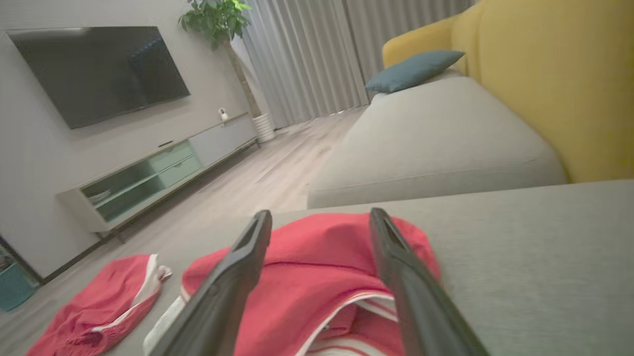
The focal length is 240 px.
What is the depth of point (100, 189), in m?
1.75
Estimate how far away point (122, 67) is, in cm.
210.9
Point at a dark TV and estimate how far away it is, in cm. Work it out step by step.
Position in the image: (104, 69)
Edge pixels: (88, 27), (114, 116)
Apparent size = sqrt((114 - 88)^2 + (116 - 27)^2) = 93 px
Real size ≈ 75.1 cm
Depth = focal length * real size / apparent size = 240 * 75.1 / 93 = 193.8 cm
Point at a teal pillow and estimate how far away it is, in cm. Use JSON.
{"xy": [408, 73], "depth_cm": 143.1}
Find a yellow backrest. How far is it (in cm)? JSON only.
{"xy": [549, 47], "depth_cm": 47.5}
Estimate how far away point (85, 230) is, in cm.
186.4
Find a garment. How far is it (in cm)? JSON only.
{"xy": [93, 322], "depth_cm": 33.2}
